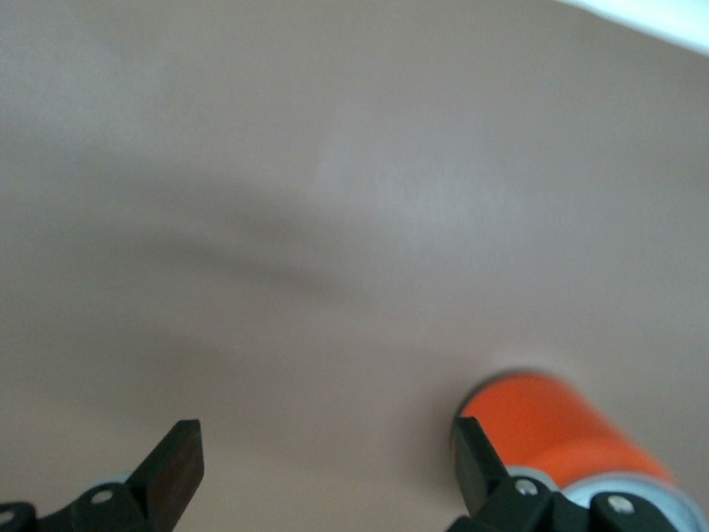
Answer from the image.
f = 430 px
camera depth of the spot at pixel <218, 133> (cm): 50.1
point-to-point distance the spot at pixel <418, 490>–the spot at pixel <310, 407> (cm): 18.5
estimated depth of the spot at pixel <299, 288> (cm): 52.8
the spot at pixel <26, 344> depth (from camera) (cm): 53.8
the spot at pixel <310, 407> depth from viewpoint (cm): 55.2
range to the spot at pixel <418, 490> (cm): 57.0
measured depth of the spot at pixel <322, 428> (cm): 55.6
estimated depth of the spot at pixel <663, 231> (cm): 51.6
